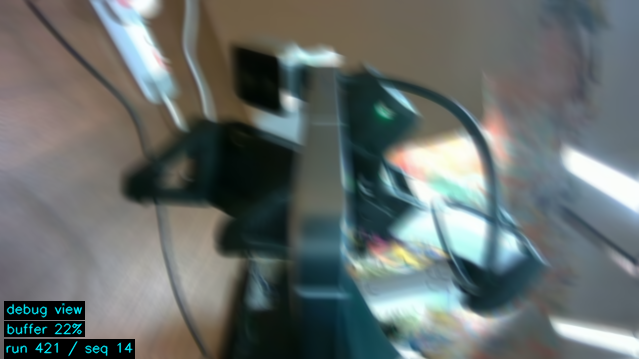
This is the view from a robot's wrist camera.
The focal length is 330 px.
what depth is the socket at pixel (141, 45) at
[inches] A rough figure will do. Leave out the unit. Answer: 16
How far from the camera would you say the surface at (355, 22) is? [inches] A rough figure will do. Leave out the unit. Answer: 30
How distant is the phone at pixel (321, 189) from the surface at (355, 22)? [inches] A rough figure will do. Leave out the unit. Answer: 32
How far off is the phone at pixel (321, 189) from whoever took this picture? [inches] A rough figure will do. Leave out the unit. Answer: 2
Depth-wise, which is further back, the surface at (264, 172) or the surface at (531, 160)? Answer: surface at (531, 160)
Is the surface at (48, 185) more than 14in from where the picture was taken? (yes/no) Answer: no
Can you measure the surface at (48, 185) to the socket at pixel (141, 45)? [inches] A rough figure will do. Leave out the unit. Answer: 9
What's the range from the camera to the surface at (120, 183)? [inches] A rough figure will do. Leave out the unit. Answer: 14
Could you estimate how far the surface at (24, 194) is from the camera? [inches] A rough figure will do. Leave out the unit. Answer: 10
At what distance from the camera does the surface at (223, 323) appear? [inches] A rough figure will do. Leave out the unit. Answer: 19
